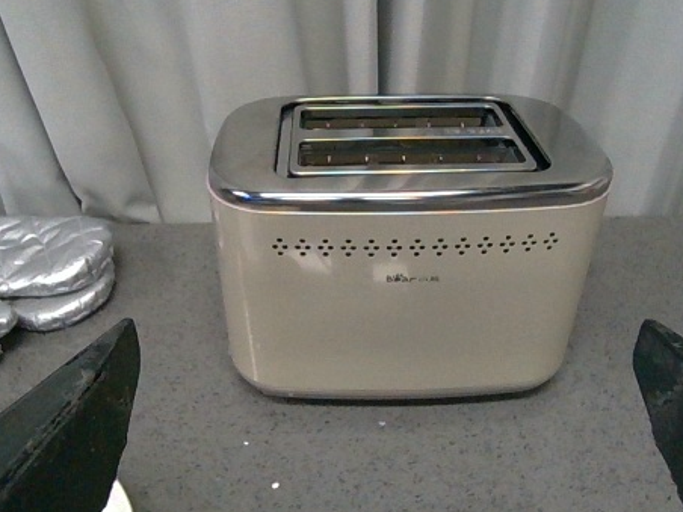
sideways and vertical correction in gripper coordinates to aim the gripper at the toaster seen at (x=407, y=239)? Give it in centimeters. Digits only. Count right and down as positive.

[+3.8, +12.4]

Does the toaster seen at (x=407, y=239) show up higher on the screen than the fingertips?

yes

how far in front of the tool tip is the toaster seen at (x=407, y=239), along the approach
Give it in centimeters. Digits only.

21.4

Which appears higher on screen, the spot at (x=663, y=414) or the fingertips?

the fingertips

